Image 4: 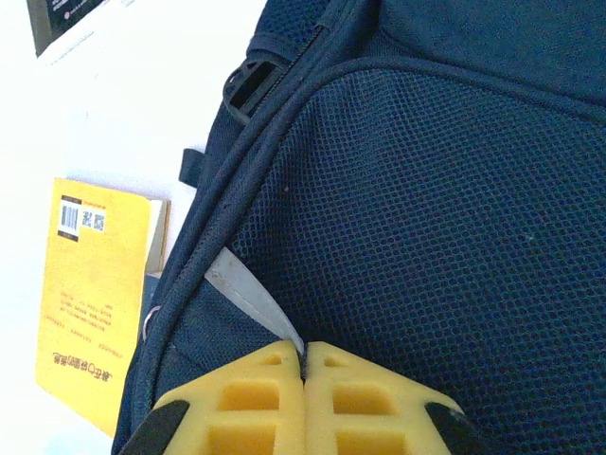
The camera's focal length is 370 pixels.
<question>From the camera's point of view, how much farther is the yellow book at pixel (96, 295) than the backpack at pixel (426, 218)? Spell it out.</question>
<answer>two hundred twelve millimetres</answer>
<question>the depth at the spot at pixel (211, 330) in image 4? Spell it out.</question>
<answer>one hundred one millimetres</answer>
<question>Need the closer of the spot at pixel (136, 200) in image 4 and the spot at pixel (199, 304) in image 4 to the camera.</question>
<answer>the spot at pixel (199, 304) in image 4</answer>
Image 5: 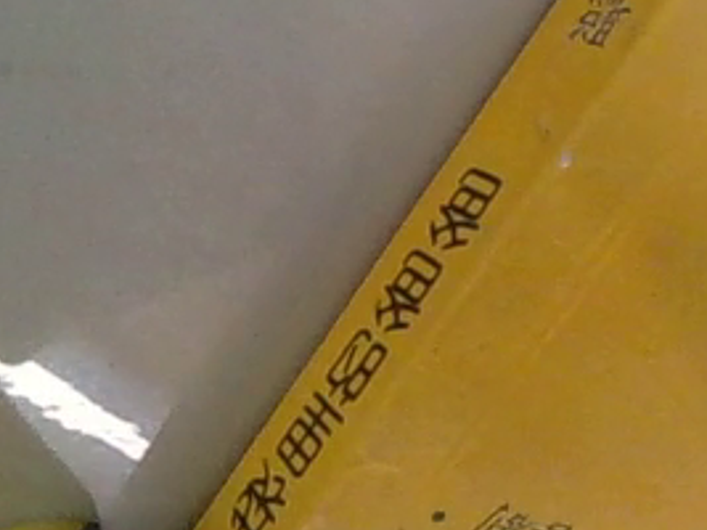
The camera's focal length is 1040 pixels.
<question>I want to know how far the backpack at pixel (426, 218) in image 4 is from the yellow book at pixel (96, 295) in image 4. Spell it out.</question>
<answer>three hundred nine millimetres</answer>
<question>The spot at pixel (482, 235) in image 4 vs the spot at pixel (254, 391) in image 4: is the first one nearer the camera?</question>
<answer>no</answer>
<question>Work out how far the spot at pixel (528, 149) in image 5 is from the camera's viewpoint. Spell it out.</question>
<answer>seventy-nine millimetres</answer>
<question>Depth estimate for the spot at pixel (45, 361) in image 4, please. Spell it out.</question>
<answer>three hundred fifty-eight millimetres</answer>
